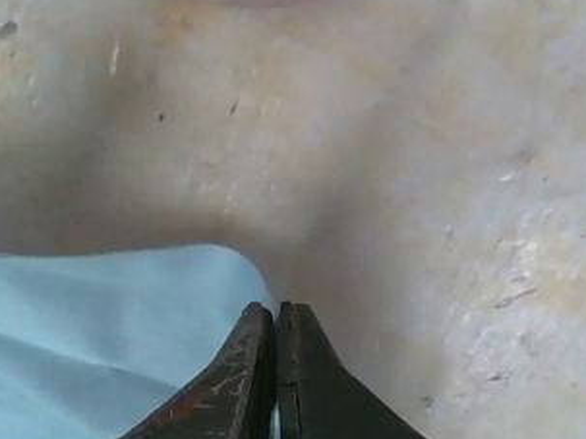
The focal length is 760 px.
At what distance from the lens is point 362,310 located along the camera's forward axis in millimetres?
176

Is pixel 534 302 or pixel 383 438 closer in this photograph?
pixel 383 438

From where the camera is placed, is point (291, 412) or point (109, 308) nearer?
point (291, 412)

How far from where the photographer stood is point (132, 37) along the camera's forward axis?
0.171 m

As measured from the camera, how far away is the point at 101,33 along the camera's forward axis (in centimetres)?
17.2

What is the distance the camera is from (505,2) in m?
0.163

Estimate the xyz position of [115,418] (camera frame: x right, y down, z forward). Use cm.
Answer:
(-4.3, 4.8, 18.2)

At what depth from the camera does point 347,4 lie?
0.544 feet

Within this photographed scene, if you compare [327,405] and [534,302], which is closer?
[327,405]

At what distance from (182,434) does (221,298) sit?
0.090 meters

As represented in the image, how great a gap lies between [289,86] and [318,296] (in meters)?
0.049

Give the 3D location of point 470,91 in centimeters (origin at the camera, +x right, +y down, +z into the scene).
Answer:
(3.9, -2.8, 16.6)

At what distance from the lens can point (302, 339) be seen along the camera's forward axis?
12.0 cm

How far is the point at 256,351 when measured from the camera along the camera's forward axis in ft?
0.373

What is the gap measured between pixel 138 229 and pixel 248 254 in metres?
0.027

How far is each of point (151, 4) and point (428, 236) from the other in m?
0.081

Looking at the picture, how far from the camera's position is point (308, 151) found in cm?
17.1

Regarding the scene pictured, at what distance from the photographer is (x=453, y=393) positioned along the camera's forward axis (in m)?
0.177

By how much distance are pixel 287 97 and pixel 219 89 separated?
0.051 feet

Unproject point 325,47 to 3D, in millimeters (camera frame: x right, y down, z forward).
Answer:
(7, -38, 168)

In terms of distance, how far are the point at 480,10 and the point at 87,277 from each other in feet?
0.348
